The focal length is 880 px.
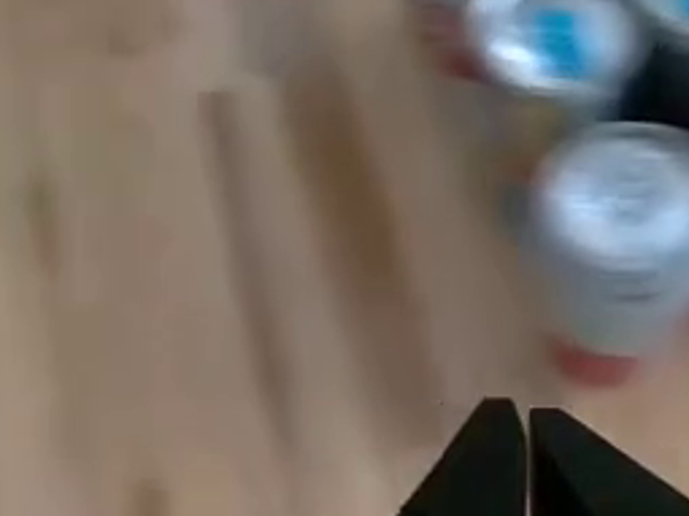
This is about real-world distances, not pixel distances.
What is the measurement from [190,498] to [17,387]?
11.2 cm

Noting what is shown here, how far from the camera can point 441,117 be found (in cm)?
48.0

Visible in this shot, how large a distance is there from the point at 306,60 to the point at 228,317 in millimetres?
156

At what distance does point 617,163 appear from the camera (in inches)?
10.70

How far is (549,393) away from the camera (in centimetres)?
41.3

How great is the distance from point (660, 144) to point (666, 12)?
43 mm

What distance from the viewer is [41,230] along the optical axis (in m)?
0.50

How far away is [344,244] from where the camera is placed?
0.46 m

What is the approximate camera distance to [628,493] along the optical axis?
0.246 ft

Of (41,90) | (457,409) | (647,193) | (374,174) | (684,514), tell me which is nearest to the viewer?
(684,514)

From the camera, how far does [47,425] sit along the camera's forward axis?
0.46 m

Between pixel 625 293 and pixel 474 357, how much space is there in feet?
0.56

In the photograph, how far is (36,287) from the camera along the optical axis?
48.9 cm

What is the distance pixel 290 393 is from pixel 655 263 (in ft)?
0.74

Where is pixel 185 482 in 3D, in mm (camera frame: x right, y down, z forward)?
(-75, 109, 434)

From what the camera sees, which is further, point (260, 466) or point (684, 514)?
point (260, 466)

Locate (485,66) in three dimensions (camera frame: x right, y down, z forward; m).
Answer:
(0.047, -0.062, 0.284)

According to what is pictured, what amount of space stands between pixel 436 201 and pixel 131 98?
7.46 inches

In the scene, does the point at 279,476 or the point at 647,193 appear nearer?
the point at 647,193

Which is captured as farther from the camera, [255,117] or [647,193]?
[255,117]

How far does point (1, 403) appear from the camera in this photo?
0.47 meters

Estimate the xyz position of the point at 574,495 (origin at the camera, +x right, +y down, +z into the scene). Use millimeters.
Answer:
(21, 22, 78)

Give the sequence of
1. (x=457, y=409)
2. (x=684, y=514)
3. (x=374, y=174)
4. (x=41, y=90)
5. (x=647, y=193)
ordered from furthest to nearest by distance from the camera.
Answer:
(x=41, y=90) → (x=374, y=174) → (x=457, y=409) → (x=647, y=193) → (x=684, y=514)
